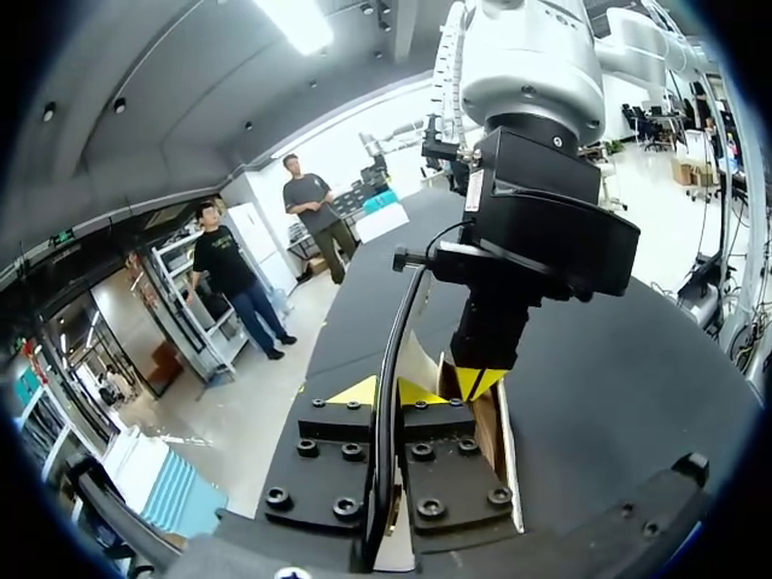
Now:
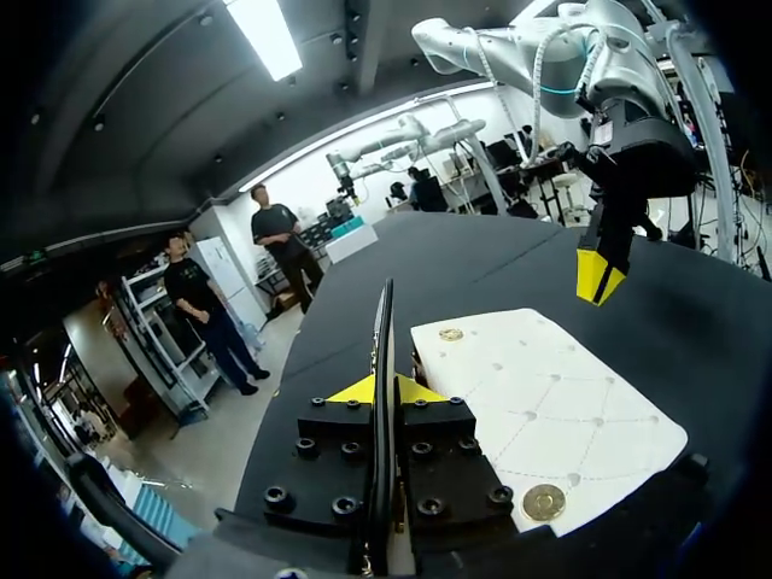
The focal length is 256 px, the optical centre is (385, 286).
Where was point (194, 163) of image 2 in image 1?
[224, 132]
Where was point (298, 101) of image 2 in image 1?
[331, 70]
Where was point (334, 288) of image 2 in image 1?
[361, 277]
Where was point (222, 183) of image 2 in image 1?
[253, 150]
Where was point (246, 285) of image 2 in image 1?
[278, 249]
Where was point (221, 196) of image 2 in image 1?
[253, 162]
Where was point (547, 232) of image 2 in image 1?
hidden
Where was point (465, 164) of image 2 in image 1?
hidden
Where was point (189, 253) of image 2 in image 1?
[221, 221]
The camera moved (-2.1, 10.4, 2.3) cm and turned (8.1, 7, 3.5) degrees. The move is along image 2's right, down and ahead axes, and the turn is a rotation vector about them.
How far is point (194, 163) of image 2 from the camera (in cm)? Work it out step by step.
Match in image 1: (224, 132)
Lens distortion: too large to triangulate
Estimated depth ≈ 355.8 cm
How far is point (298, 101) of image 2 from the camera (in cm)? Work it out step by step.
Match in image 1: (331, 70)
Lens distortion: too large to triangulate
Estimated depth ≈ 397.8 cm
